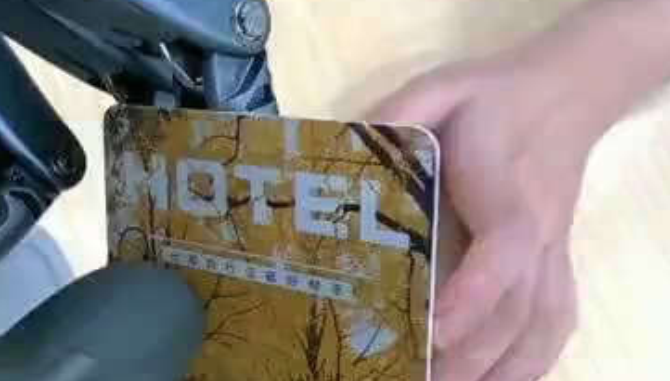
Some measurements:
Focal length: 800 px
Relative to the camera, the surface at (528, 145) sits at a depth of 31 cm.
The distance of the surface at (568, 305) from the surface at (399, 10) is about 14 cm.
Along the camera's viewing axis, the surface at (511, 30) is 40 cm out.
The distance between the lens and the surface at (399, 10) is 35 cm.
Along the camera's viewing axis, the surface at (568, 305) is 31 cm out.
The distance separating the surface at (528, 145) and the surface at (511, 30) is roughly 11 cm.
Looking through the camera, the surface at (477, 352) is about 28 cm away.
The depth at the surface at (394, 108) is 31 cm.
